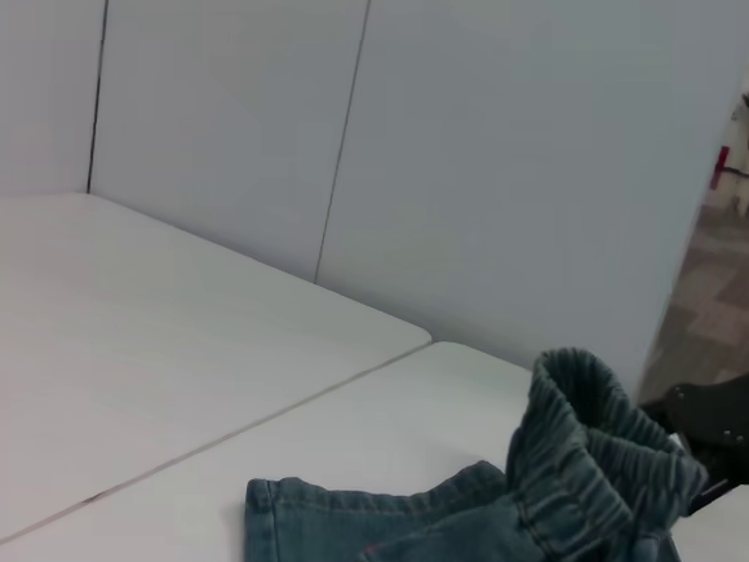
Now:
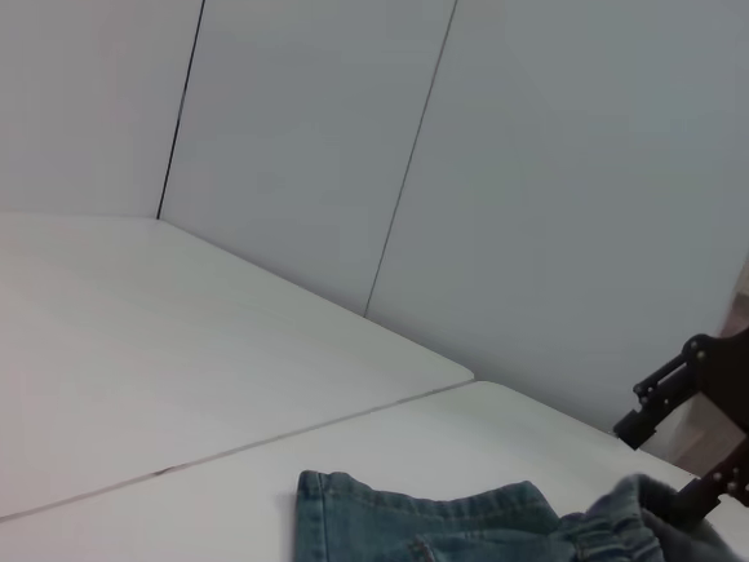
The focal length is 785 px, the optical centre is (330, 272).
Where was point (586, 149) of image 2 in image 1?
[531, 90]
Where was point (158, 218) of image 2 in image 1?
[87, 192]
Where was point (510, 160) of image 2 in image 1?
[453, 108]
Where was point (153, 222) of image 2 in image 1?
[80, 198]
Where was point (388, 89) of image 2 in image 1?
[318, 38]
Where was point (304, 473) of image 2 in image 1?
[251, 482]
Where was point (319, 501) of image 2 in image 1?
[269, 515]
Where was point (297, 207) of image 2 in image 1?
[234, 171]
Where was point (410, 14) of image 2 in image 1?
out of view
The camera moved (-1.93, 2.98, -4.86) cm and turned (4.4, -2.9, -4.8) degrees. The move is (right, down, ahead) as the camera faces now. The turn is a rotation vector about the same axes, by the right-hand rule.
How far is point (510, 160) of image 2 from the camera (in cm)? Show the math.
Match in image 1: (453, 108)
Lens distortion: small
Corrected for the turn = (453, 108) rotated by (-4.4, 2.9, 4.8) degrees = (503, 181)
Shift in y = 181 - 160 = 21 px
Pixels from centre = 181 - 272 = -91 px
Depth = (focal length * move down - pixels from centre * move ahead) / shift = (785 * 2.98 - (-91) * (-4.86)) / 21 = (2339.3 - 442.26) / 21 = 1897.04 / 21 = 90.3 cm
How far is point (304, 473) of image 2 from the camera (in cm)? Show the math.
Match in image 1: (251, 482)
Lens distortion: small
Corrected for the turn = (251, 482) rotated by (-4.4, 2.9, 4.8) degrees = (269, 541)
Shift in y = 541 - 473 = 68 px
Pixels from centre = 541 - 272 = 269 px
Depth = (focal length * move down - pixels from centre * move ahead) / shift = (785 * 2.98 - 269 * (-4.86)) / 68 = (2339.3 - (-1307.34)) / 68 = 3646.64 / 68 = 53.6 cm
